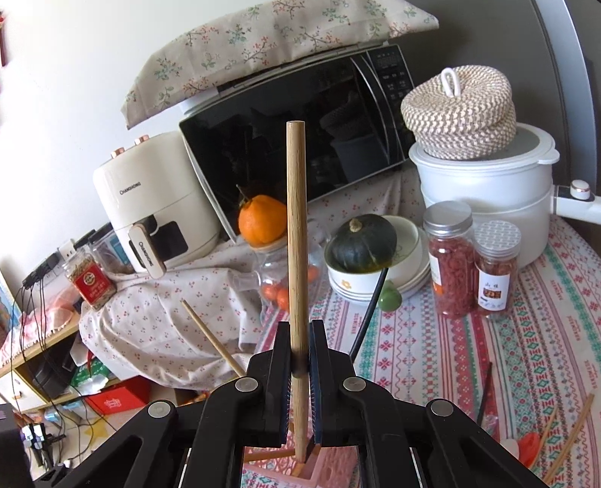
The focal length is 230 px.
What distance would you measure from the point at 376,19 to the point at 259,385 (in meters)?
0.580

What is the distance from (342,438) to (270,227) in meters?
0.364

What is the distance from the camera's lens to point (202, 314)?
22.13 inches

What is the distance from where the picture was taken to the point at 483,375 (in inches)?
9.45

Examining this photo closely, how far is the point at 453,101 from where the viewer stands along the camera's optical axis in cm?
27.5

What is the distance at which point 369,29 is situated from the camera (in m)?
0.391

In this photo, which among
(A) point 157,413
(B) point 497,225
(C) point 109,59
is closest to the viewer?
(A) point 157,413

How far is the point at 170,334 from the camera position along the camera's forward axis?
55.6 centimetres

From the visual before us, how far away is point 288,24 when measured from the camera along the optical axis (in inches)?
14.66

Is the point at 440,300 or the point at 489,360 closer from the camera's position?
the point at 489,360

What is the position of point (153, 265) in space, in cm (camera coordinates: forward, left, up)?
(50.0, 29.3, -4.1)

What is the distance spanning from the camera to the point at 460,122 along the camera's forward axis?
0.817 feet

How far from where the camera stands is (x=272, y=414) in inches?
2.76

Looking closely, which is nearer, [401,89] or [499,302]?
[499,302]

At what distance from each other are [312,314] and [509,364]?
1.008ft

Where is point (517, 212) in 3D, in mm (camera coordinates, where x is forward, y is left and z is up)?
(273, -274, 43)

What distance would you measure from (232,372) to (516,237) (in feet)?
2.110
